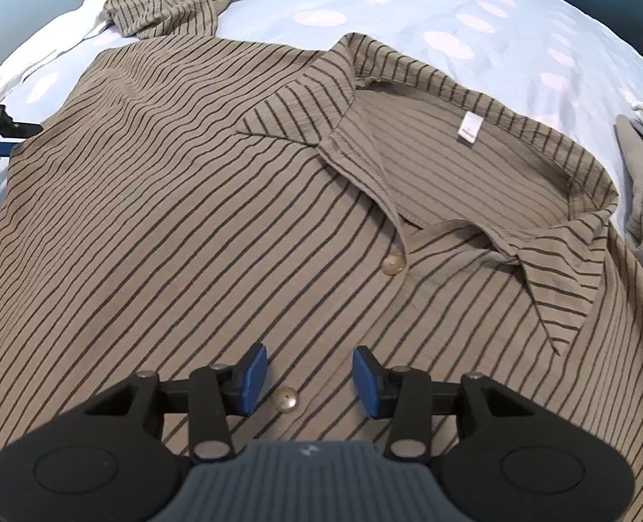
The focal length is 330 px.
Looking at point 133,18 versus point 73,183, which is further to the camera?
point 133,18

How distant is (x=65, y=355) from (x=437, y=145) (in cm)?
32.1

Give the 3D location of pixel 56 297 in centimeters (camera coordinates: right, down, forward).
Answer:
(-19.5, 2.5, 18.7)

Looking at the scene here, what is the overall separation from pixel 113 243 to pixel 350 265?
0.543 ft

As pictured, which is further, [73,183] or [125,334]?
[73,183]

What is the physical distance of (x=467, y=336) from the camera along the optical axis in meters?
0.182

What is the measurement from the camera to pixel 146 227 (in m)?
0.208

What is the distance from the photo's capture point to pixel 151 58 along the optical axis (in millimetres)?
291

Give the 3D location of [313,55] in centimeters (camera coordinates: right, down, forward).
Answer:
(-0.6, -21.3, 29.7)

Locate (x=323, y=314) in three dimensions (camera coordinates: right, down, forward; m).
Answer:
(0.001, 0.030, 0.188)

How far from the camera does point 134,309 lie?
0.611 ft

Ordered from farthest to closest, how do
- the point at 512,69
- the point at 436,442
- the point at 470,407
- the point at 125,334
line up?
the point at 512,69 → the point at 125,334 → the point at 436,442 → the point at 470,407

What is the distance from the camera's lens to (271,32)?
349mm

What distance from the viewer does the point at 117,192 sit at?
22.2 cm

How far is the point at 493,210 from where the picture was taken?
0.225 m

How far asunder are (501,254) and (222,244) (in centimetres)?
18.1

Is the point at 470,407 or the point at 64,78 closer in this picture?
the point at 470,407

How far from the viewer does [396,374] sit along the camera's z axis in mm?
94

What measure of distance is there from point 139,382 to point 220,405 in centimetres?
2.7

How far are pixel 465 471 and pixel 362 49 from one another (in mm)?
333

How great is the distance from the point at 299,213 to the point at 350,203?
0.035 metres

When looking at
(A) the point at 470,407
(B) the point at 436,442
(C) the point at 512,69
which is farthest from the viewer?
(C) the point at 512,69

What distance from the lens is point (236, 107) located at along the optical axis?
261 mm
